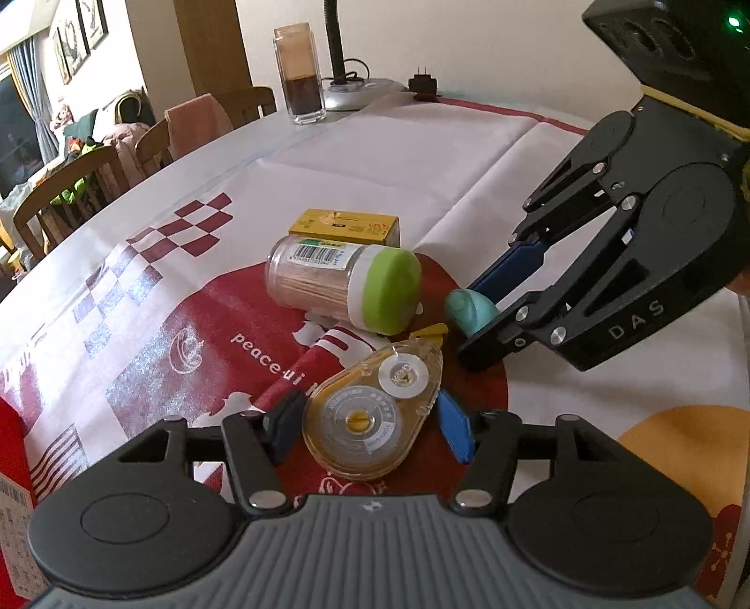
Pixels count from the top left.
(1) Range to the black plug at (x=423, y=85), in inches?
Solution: Roughly 21 in.
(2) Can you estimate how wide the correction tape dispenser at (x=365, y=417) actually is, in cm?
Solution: Roughly 4 cm.
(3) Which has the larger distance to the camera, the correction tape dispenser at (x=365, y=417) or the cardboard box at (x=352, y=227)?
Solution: The cardboard box.
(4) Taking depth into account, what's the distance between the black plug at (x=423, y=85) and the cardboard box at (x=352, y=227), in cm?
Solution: Roughly 48 cm.
